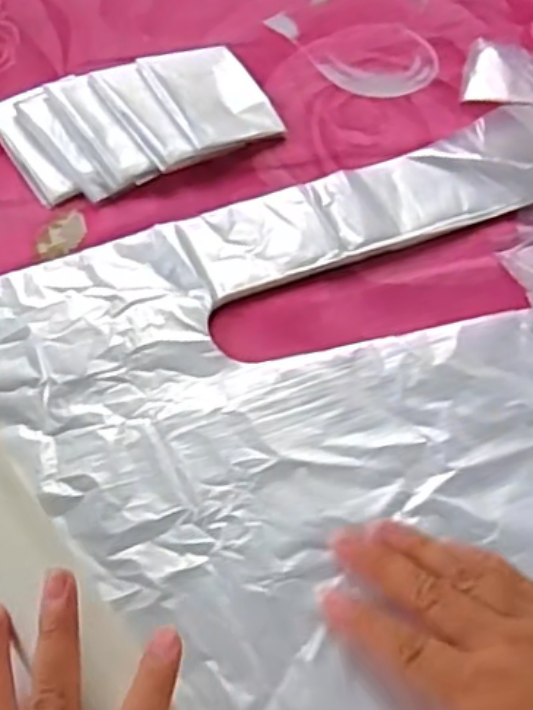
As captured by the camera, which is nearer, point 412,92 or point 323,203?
point 323,203

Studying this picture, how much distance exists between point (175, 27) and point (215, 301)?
0.709 ft

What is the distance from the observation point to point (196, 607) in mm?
370

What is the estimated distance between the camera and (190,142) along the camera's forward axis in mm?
470

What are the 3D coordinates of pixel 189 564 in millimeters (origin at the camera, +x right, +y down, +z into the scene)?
(-35, 92, 378)

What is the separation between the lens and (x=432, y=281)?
0.463 meters

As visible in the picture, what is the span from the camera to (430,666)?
344mm

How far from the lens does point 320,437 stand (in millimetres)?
411

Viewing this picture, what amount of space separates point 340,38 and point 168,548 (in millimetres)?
352

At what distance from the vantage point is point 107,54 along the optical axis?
1.691ft

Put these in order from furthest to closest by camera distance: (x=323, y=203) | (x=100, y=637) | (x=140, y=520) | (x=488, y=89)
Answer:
(x=488, y=89)
(x=323, y=203)
(x=140, y=520)
(x=100, y=637)

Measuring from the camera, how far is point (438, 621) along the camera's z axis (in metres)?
0.358

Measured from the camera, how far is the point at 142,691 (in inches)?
12.03

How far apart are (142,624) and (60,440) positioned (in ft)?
0.297

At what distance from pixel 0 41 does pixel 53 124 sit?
9.4cm

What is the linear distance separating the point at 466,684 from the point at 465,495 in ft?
0.296

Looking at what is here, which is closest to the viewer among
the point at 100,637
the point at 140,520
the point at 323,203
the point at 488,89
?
the point at 100,637

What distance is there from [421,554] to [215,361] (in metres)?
0.132

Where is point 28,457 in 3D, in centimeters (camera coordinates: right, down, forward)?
(-11.3, 4.8, 39.0)

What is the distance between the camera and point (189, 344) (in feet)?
1.401

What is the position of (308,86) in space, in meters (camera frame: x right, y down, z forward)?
(0.027, -0.171, 0.521)

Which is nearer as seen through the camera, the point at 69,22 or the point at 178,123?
the point at 178,123

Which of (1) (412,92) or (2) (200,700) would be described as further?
(1) (412,92)
